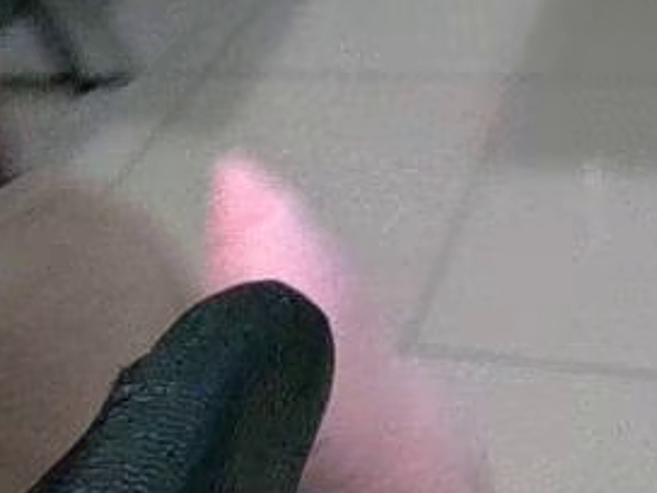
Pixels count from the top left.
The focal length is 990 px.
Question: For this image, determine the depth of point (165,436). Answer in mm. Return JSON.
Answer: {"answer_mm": 72}

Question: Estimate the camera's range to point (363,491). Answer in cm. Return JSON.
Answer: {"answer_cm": 77.6}

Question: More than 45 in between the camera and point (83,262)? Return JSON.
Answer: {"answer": false}

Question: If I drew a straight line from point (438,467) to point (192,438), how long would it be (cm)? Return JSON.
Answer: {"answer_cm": 79.5}

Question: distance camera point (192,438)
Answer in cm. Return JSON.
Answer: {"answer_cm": 7.1}

